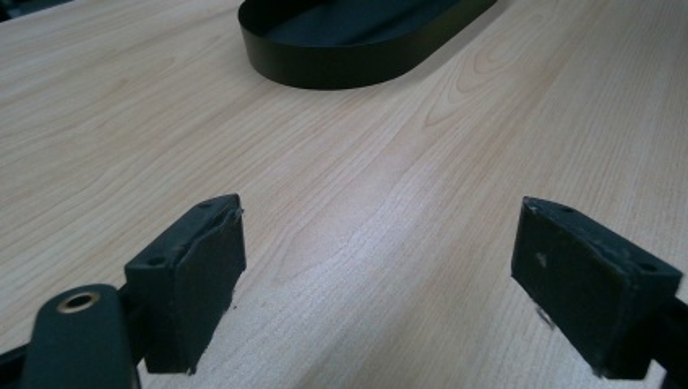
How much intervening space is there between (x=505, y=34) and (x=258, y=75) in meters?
0.20

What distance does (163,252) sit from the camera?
0.07 metres

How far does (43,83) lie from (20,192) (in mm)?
136

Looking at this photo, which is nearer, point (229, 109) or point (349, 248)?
point (349, 248)

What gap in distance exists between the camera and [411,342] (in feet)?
0.41

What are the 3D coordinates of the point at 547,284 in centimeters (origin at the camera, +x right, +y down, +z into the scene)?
(4.8, 2.1, 8.2)

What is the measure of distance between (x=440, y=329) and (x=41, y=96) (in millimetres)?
317

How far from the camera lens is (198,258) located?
0.07 metres

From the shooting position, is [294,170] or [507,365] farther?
[294,170]

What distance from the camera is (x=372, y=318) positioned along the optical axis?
0.13 meters

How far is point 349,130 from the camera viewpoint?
0.21m

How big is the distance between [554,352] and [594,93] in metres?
0.18

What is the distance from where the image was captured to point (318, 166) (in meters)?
0.19

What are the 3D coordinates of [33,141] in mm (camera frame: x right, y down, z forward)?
(-197, -34, 222)

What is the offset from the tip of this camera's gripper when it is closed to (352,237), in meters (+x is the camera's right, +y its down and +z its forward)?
(-0.006, 0.012, 0.046)

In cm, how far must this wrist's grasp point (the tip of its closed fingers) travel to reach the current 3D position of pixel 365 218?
5.3

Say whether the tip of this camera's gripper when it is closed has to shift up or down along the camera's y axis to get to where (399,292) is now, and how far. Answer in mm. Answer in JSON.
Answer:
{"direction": "down", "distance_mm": 31}

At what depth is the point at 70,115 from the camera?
0.24m

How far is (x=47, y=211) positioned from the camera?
179mm

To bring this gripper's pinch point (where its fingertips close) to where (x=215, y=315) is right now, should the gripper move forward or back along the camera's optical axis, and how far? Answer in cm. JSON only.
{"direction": "back", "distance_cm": 3.2}

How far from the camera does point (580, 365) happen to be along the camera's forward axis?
118 millimetres

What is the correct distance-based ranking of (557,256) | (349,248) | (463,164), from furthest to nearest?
(463,164) → (349,248) → (557,256)

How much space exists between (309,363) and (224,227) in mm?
66

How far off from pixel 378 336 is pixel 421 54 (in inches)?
8.14

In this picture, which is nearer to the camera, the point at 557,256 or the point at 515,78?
the point at 557,256

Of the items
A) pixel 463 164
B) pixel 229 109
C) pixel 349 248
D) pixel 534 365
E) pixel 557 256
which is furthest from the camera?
pixel 229 109

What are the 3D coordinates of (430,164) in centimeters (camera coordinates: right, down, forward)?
(4.6, -1.6, 18.9)
